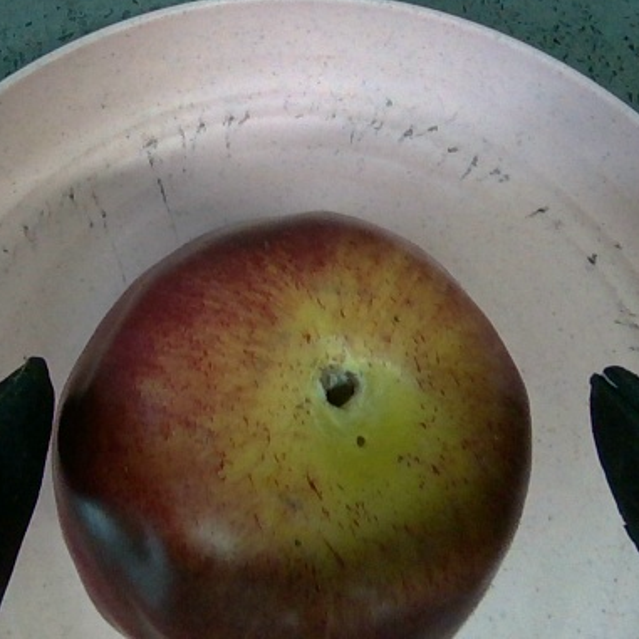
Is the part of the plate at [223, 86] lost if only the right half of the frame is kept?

yes

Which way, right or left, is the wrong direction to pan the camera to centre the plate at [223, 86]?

right

